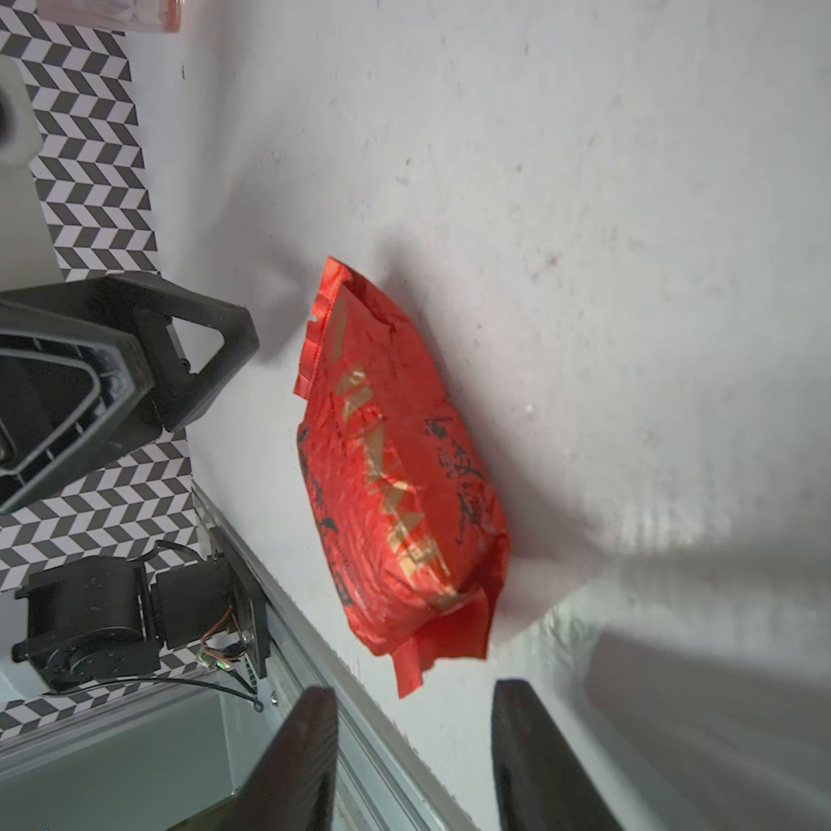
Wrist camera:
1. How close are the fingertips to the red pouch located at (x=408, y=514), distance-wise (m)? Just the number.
0.037
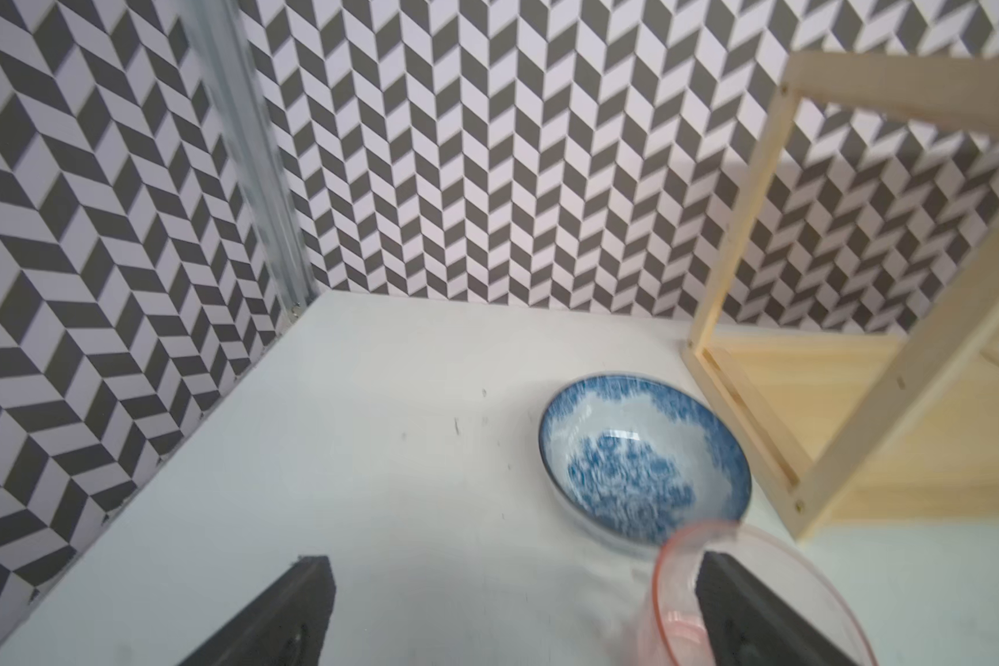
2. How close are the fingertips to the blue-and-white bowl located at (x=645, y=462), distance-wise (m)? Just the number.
0.200
